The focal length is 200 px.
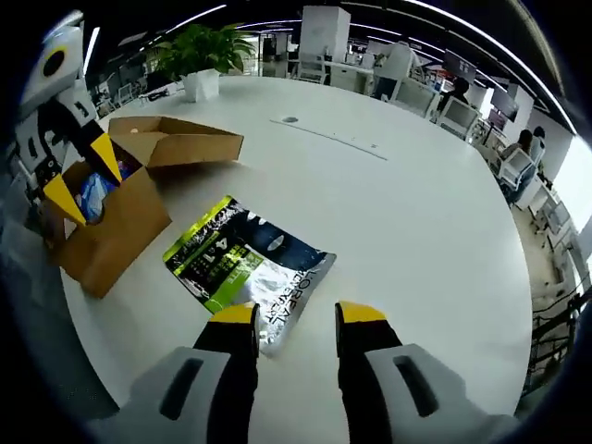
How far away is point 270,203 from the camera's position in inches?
9.99

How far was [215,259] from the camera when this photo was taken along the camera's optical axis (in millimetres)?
191

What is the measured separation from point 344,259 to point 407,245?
0.303 feet

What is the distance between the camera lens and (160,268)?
0.588 feet

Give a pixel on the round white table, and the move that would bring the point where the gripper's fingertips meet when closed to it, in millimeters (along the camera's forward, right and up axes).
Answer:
[436,212], offset (138, 221, 67)

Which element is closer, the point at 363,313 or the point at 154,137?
the point at 363,313

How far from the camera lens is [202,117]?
0.465 metres

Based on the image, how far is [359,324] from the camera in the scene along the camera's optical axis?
0.074 meters

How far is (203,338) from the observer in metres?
0.066

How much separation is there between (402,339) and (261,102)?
677mm

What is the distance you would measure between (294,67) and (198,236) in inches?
140.95

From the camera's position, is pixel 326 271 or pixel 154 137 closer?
pixel 326 271

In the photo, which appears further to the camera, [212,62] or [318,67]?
[318,67]

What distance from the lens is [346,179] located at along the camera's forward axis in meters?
0.296

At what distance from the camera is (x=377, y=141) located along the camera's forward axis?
1.318ft

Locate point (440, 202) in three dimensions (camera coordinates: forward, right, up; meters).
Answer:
(0.285, 0.262, 0.031)

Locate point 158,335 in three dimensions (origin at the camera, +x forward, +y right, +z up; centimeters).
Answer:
(13.2, -13.8, -11.6)

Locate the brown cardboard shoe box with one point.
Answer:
[116,222]

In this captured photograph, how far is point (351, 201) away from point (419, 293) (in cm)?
15.4
